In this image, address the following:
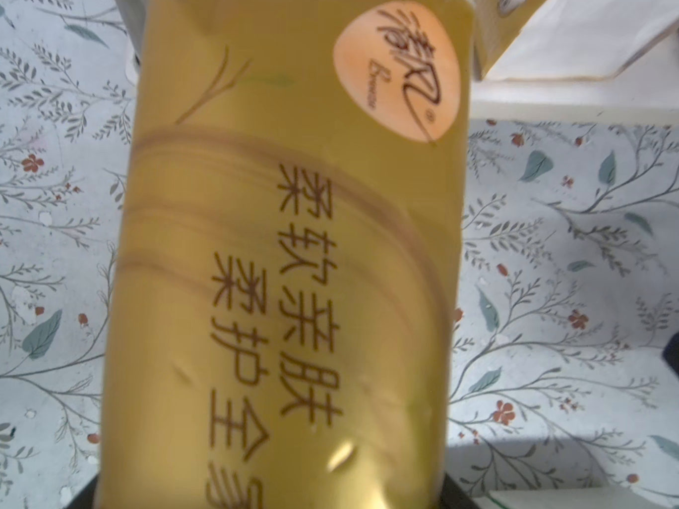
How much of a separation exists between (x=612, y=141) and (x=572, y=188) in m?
0.057

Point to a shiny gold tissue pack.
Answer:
(280,278)

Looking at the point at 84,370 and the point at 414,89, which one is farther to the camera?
the point at 84,370

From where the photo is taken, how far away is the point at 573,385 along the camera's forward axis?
0.850 feet

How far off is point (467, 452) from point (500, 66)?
0.221 metres

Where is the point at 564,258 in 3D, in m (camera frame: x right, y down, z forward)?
(0.162, 0.003, 0.282)

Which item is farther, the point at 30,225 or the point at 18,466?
the point at 30,225

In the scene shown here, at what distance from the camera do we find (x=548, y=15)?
0.591ft

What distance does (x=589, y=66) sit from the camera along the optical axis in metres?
0.221

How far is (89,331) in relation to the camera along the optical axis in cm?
19.2

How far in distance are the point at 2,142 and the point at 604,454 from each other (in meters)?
0.466

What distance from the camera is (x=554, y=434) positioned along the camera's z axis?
248mm

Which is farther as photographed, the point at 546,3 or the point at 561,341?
the point at 561,341

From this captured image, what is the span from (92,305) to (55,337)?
0.029m

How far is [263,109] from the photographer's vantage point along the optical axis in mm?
59

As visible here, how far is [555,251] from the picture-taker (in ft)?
0.924

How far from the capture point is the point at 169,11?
62 millimetres

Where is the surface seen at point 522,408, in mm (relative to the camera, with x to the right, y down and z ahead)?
(119, 97, 247)
